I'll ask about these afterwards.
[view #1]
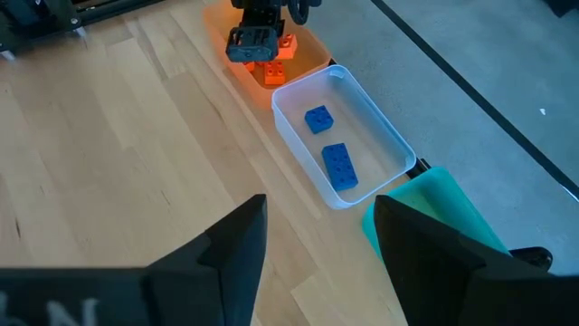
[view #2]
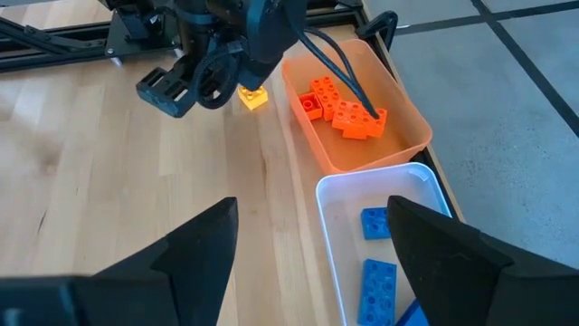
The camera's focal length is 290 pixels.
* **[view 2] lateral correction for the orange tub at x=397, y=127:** Right: 13.3 cm.
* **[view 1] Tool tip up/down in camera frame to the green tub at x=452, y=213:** Down.
